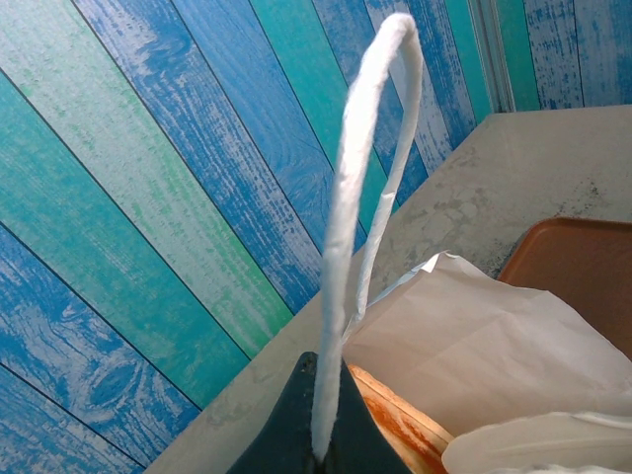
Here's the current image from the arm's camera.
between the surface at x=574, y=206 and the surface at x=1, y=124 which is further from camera the surface at x=574, y=206
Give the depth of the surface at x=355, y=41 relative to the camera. 60.5 centimeters
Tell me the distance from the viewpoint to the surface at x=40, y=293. 41.1 centimeters
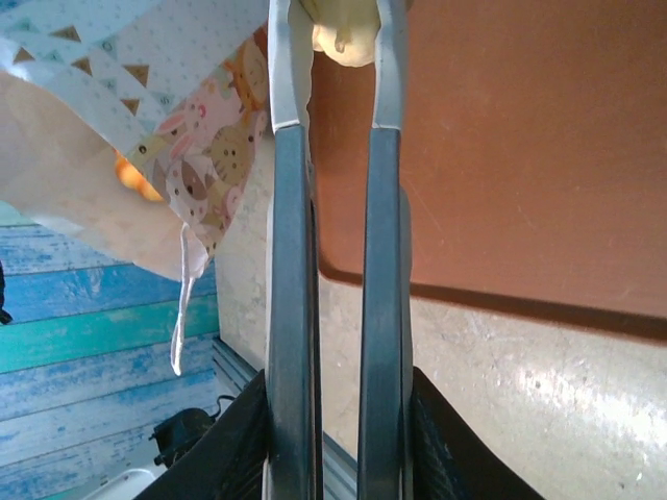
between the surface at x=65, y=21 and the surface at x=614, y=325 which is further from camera the surface at x=65, y=21
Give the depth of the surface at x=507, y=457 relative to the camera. 24.7 centimeters
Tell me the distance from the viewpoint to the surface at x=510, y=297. 23.2 centimeters
